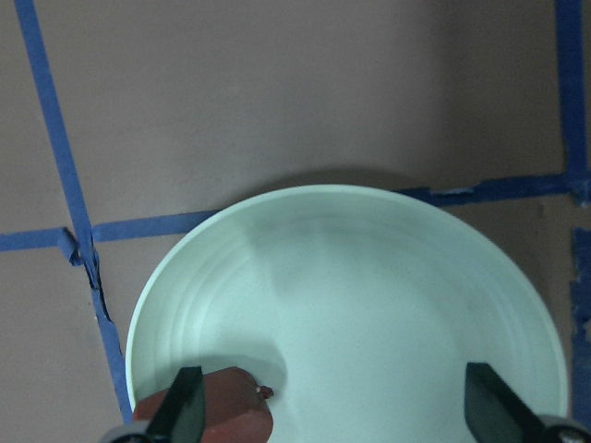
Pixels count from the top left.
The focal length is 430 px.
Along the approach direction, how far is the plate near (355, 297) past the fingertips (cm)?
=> roughly 4.7 cm
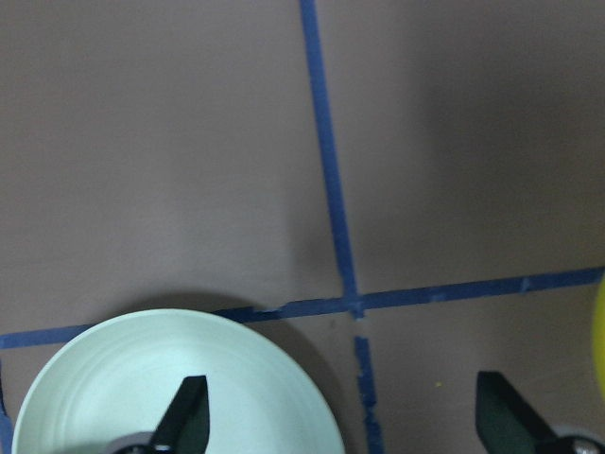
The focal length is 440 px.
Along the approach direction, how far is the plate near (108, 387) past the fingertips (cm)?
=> roughly 11.3 cm
